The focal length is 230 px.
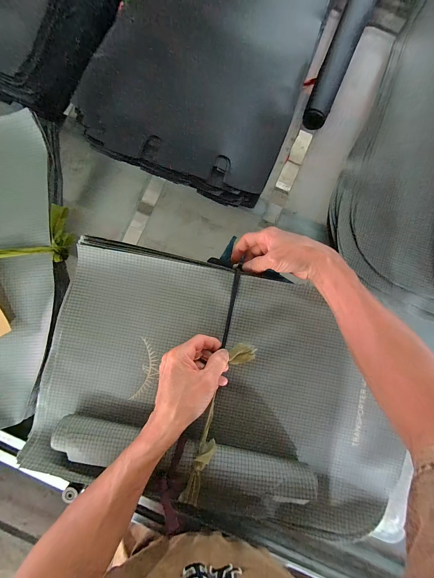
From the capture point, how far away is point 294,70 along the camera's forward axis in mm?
412

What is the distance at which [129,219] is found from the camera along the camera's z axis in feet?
1.44

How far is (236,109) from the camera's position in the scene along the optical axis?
40.7cm

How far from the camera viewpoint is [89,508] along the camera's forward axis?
0.24m

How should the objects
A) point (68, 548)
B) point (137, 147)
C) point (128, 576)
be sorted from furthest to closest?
point (137, 147)
point (128, 576)
point (68, 548)

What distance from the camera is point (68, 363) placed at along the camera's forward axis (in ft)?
1.09

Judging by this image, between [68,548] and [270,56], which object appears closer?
[68,548]

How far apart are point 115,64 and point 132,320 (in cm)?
43.4

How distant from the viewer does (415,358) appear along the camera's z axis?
236mm

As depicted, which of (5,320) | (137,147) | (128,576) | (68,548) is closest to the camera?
(68,548)

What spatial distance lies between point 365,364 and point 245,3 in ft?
2.06

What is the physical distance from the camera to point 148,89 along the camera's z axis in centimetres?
40.0

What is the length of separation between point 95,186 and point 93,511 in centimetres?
49.7

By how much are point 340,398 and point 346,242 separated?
10.05 inches

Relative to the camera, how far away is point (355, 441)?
33.0 centimetres

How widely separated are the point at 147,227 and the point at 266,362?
1.033 ft

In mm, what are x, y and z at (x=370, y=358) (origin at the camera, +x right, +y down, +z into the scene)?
(175, 79, 267)

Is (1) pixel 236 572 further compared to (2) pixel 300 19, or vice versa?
(2) pixel 300 19

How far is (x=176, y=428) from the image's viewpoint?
25.4 cm

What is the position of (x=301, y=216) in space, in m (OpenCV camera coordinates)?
(0.162, -0.140, 0.449)

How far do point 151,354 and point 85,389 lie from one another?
0.344 ft

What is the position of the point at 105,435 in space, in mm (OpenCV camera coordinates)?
(-151, 197, 315)

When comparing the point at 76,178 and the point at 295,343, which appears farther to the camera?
the point at 76,178
